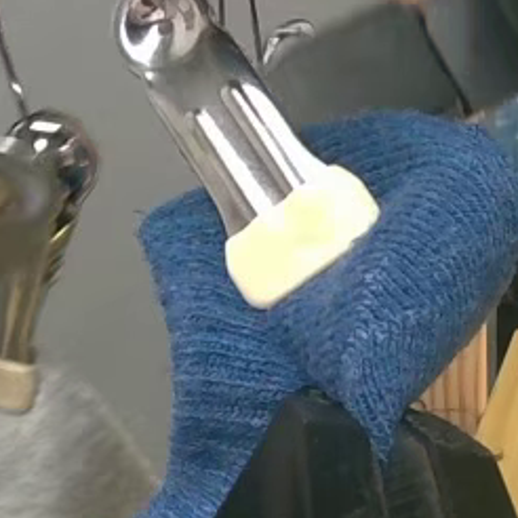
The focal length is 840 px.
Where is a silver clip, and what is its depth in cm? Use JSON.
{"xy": [222, 116], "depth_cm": 11.1}
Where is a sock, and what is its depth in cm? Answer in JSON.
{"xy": [365, 333], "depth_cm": 8.7}
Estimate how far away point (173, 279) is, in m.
0.11
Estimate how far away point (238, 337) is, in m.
0.10
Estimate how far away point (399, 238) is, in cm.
9.6
